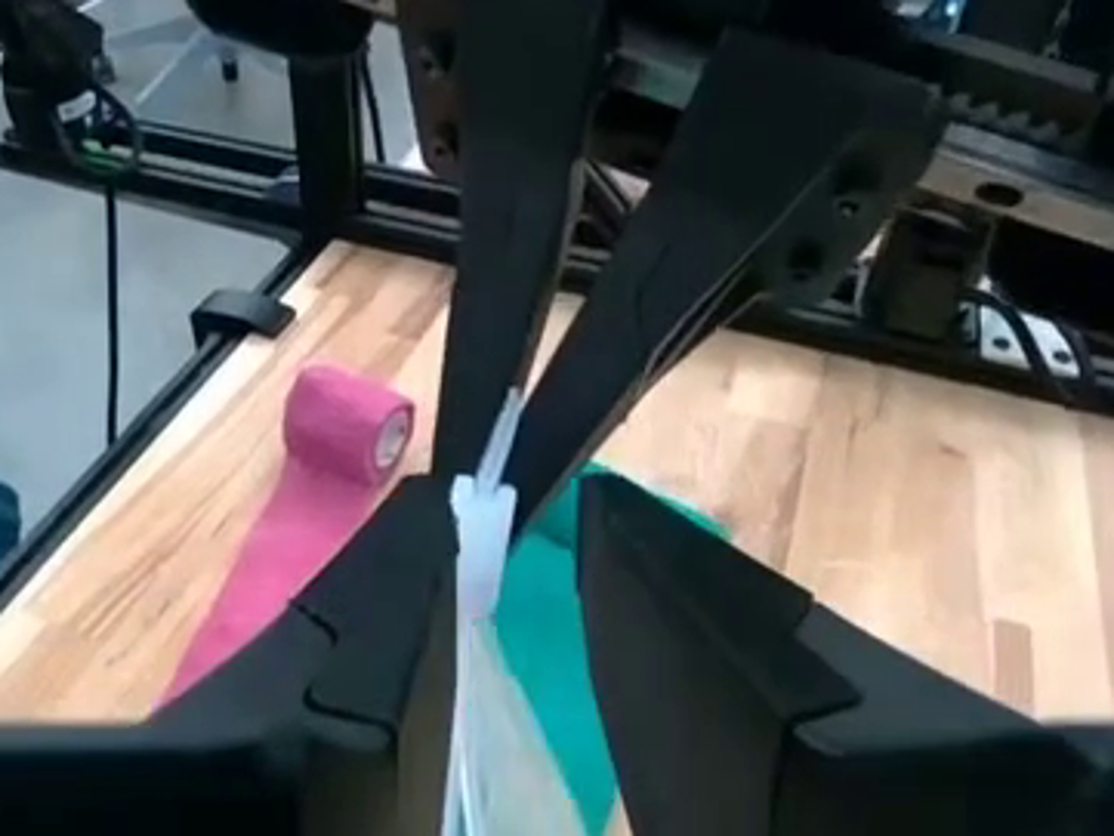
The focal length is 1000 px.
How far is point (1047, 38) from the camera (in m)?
0.446
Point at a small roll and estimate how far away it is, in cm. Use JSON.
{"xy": [350, 418], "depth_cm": 49.0}
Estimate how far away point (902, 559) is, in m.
0.468
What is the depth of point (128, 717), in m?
0.407
